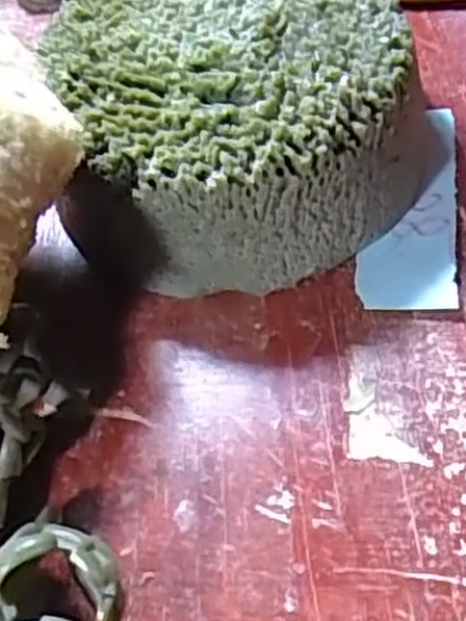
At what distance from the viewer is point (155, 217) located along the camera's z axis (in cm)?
19.0

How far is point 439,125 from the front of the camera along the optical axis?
232 millimetres

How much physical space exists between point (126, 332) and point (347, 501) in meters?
0.072

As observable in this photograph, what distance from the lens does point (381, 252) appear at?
20.9 cm

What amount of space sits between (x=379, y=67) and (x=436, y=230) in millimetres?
48

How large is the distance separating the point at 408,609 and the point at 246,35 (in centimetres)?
13.8

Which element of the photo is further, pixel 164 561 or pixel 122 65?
pixel 122 65

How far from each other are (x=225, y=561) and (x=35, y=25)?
207mm

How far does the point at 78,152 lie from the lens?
0.176 metres

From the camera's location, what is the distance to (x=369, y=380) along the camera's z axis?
19.0 cm

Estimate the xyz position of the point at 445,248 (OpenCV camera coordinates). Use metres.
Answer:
(0.057, -0.017, 0.204)

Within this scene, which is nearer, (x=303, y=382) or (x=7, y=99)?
(x=7, y=99)

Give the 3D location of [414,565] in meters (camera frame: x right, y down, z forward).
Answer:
(0.038, 0.052, 0.166)

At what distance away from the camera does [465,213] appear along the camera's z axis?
0.213m

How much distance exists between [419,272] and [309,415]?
4.8 cm

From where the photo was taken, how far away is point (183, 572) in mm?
174

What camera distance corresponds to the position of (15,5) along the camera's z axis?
0.294 m

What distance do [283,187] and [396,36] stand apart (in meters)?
0.054

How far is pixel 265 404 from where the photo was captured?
0.191m

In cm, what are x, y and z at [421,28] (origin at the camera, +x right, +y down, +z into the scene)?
(6.5, -9.7, 25.7)
